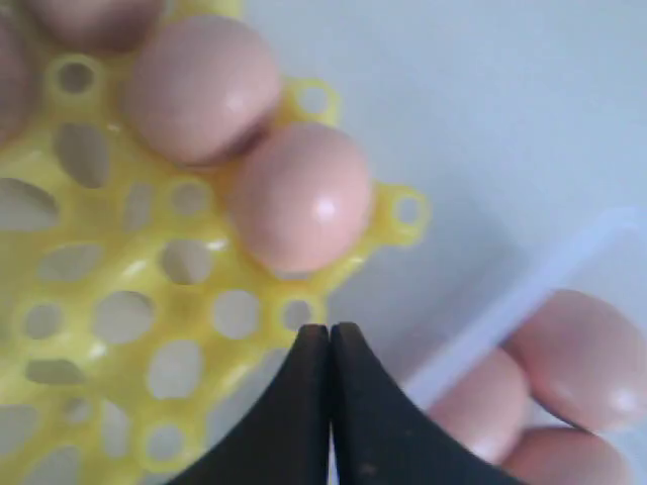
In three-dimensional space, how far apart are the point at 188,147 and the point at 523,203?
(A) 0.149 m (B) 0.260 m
(A) 0.149 m

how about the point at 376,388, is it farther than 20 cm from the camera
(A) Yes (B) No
(B) No

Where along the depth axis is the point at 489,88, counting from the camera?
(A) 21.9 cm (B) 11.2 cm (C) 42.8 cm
(A) 21.9 cm

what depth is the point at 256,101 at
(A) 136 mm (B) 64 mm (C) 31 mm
(A) 136 mm

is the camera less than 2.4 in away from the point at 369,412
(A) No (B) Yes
(A) No

